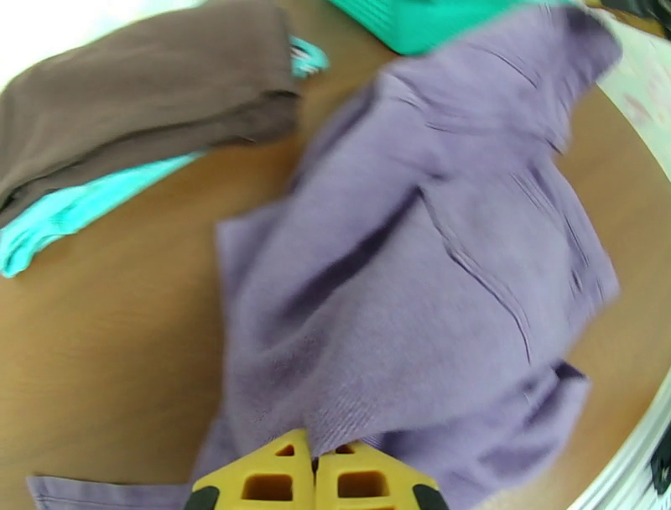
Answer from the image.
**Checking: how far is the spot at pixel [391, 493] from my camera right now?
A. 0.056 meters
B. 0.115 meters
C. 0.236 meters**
A

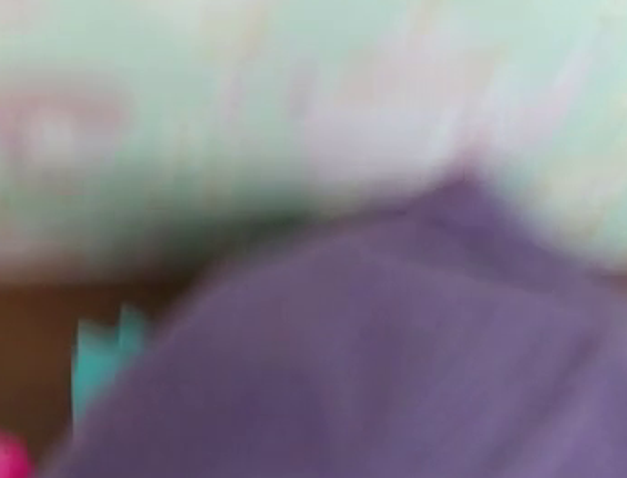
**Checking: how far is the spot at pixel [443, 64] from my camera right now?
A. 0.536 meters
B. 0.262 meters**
B

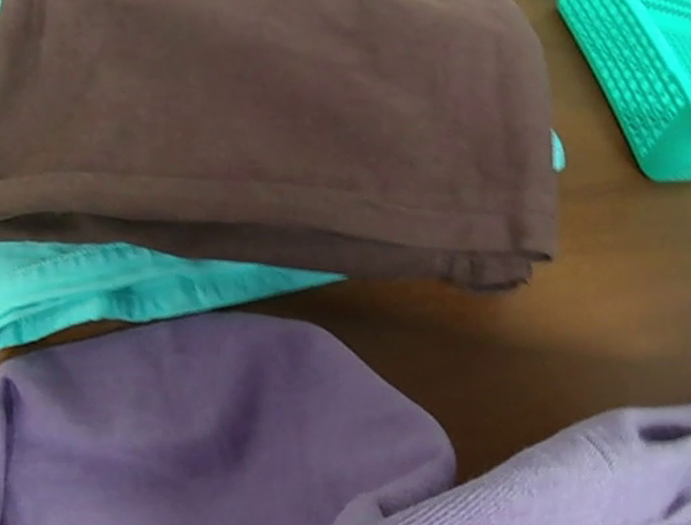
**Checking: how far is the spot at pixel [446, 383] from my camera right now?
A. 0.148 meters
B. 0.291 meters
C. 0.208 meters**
B

